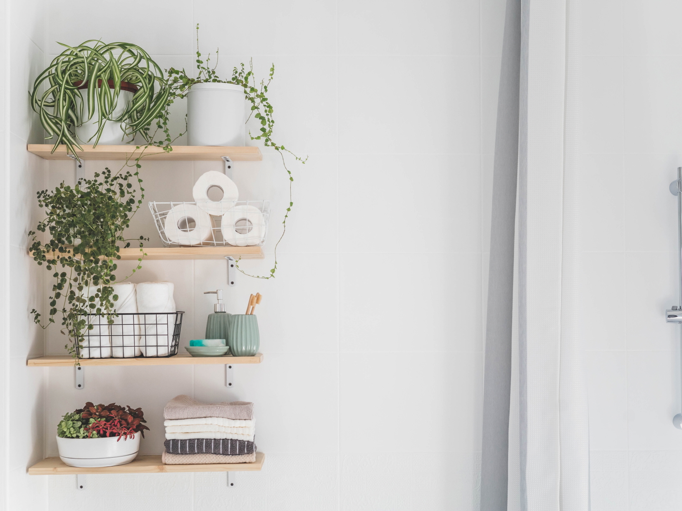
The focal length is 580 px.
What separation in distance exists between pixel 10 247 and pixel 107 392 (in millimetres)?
431

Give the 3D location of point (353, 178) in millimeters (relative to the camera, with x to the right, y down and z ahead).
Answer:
(32, -202, 1506)

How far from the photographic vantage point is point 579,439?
105 centimetres

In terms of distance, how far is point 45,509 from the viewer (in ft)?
4.74

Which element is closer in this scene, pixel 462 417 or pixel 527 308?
pixel 527 308

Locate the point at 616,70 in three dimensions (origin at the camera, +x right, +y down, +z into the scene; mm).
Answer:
(724, -487, 1506)

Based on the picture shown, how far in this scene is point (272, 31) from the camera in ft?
4.96

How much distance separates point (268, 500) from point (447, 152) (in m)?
1.00

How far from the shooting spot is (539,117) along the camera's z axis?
3.72 ft

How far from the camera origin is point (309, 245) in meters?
1.50

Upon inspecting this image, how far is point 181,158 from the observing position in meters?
1.46

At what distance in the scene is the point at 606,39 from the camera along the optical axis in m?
1.51

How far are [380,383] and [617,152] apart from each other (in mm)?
865

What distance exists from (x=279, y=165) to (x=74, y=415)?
0.78m

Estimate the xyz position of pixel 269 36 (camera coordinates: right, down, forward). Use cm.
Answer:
(-19, -57, 151)

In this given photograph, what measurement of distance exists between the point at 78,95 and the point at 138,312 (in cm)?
53

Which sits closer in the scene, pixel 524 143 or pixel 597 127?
pixel 524 143

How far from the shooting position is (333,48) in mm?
1513

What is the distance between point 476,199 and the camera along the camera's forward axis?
150cm

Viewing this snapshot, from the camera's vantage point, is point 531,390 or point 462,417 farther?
point 462,417

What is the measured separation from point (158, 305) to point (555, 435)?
913 millimetres
